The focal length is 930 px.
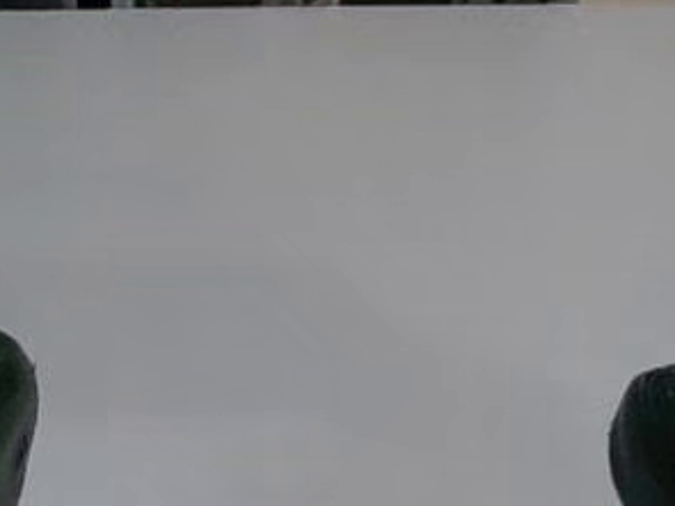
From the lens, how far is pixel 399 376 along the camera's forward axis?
10.31 inches

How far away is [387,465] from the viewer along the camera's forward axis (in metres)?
0.227

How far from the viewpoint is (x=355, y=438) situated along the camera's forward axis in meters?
0.237

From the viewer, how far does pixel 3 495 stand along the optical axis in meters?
0.088

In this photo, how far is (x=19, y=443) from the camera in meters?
0.093

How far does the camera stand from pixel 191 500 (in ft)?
0.700
